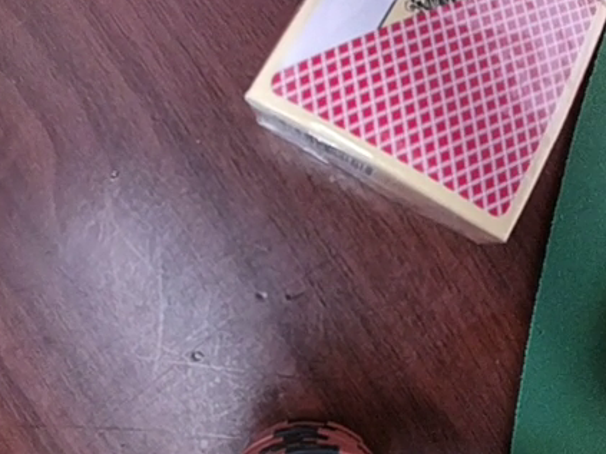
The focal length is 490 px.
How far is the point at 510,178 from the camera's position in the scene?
0.098 m

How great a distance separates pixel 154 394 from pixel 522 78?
121mm

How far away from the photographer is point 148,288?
122 mm

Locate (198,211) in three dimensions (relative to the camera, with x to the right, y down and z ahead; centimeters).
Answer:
(-2.7, -0.4, 12.2)

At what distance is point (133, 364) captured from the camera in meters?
0.122

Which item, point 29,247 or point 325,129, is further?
point 29,247

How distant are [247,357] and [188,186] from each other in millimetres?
46

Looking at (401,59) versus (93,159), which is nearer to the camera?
(401,59)

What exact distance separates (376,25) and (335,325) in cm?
7.2

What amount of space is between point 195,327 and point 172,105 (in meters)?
0.059

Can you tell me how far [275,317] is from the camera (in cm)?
12.0

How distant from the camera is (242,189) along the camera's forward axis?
12.2 cm

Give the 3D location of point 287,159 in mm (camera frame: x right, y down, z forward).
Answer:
(-4, -17, 121)

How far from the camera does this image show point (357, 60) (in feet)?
0.329

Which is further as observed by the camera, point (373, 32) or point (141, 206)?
point (141, 206)

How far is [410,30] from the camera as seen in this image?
0.100 meters

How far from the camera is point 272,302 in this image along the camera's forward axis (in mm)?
120

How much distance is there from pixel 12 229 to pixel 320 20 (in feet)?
0.338

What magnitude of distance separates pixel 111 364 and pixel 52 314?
2.3 cm

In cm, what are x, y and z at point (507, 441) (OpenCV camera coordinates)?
(5.6, 5.7, 11.4)

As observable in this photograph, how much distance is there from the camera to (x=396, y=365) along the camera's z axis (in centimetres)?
11.7
